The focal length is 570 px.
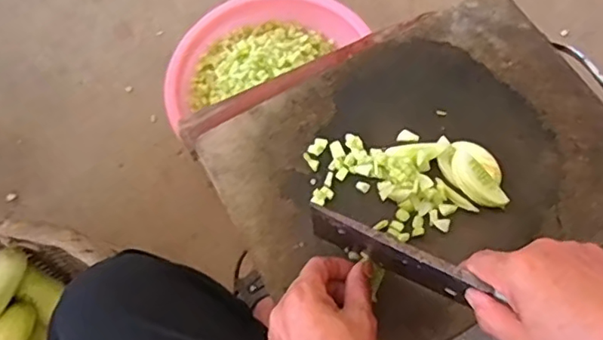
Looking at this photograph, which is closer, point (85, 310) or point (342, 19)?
point (85, 310)

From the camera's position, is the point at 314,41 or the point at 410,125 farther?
the point at 314,41

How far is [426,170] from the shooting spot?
51.3cm

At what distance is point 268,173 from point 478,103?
0.21m

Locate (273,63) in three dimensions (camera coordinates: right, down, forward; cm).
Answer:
(-4.3, -16.8, 91.6)

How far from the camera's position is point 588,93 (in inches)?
21.01

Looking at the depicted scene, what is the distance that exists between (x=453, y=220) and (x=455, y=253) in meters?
0.03

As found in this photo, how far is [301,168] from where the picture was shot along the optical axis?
0.54 m

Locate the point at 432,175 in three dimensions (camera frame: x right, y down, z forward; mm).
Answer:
(120, 5, 516)

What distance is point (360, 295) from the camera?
44.1 centimetres

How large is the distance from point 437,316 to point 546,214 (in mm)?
131

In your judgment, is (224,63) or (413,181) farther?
(224,63)

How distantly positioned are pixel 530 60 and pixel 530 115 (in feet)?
0.20

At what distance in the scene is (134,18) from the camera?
107.9cm

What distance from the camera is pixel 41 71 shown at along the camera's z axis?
3.462ft

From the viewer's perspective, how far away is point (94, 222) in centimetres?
96.1

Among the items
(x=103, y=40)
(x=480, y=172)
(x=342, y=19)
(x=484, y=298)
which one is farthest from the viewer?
(x=103, y=40)

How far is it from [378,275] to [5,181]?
76.1 centimetres

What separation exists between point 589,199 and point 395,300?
0.20m

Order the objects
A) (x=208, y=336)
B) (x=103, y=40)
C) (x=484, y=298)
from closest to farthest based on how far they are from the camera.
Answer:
(x=484, y=298) → (x=208, y=336) → (x=103, y=40)

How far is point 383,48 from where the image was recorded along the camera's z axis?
1.887ft

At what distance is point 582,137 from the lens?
51.6 cm

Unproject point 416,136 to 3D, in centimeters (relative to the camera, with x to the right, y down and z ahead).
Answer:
(10.7, -3.1, 52.7)
